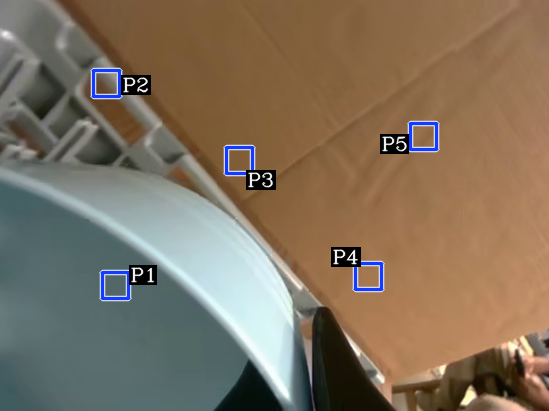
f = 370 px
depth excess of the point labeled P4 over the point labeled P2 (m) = 0.240
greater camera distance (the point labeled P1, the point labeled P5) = point labeled P5
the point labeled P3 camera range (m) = 0.511
